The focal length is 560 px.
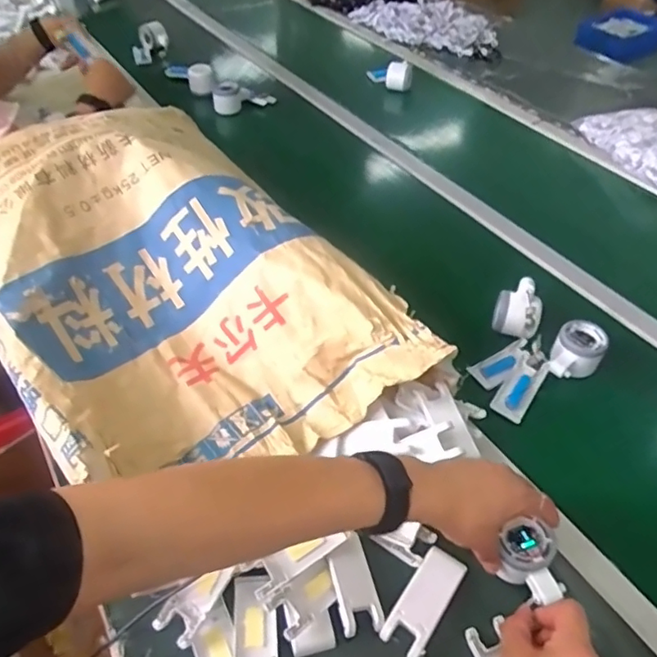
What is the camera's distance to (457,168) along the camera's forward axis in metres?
1.64

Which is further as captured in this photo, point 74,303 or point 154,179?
point 154,179

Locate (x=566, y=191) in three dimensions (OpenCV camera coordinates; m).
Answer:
(0.527, -0.304, 1.265)

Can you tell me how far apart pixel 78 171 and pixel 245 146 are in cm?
81.2

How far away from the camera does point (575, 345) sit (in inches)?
29.17

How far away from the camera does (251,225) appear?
2.279 ft

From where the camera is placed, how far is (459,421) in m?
0.63

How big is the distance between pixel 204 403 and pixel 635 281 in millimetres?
1005

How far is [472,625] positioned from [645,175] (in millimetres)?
935

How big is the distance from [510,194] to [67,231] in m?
1.06

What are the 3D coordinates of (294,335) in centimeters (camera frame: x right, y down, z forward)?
(-3.9, 0.8, 64.8)

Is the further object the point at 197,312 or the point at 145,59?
the point at 145,59

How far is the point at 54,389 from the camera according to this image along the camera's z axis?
0.58m

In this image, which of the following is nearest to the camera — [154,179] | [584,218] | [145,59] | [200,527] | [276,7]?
[200,527]

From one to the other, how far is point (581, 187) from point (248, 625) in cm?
110.8

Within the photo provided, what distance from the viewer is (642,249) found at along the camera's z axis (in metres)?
1.19

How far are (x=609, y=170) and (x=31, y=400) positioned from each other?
112.1cm

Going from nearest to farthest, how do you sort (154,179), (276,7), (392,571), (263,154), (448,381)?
(392,571) → (448,381) → (154,179) → (263,154) → (276,7)

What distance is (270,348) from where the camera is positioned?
662 mm

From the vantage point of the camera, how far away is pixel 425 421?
2.073 feet

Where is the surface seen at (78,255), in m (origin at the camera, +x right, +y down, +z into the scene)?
(-0.320, -0.093, 0.717)

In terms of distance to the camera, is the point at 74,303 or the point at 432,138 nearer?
the point at 74,303

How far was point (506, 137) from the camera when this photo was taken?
1.42 metres
